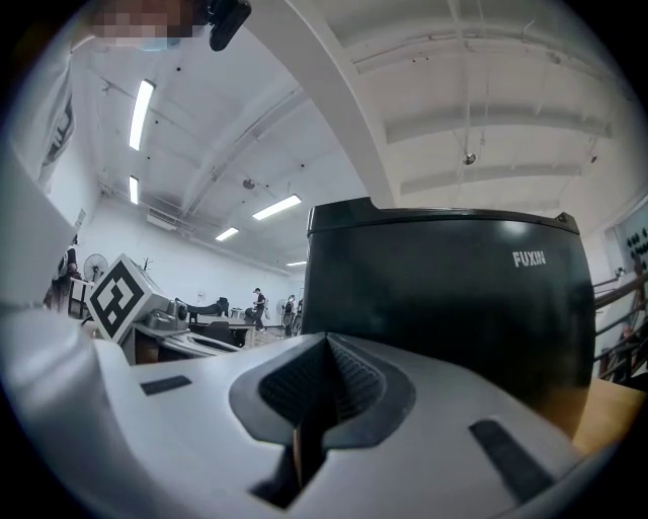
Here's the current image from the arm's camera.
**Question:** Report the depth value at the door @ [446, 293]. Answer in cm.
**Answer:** about 9.6 cm

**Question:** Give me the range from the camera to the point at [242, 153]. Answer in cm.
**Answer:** about 220.4 cm

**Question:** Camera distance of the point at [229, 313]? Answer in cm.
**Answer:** about 522.8 cm

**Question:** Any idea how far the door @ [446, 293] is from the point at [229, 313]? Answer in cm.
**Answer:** about 677.4 cm

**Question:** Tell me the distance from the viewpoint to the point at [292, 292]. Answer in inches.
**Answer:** about 254.4 in

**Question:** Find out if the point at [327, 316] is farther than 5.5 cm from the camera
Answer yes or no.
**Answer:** yes

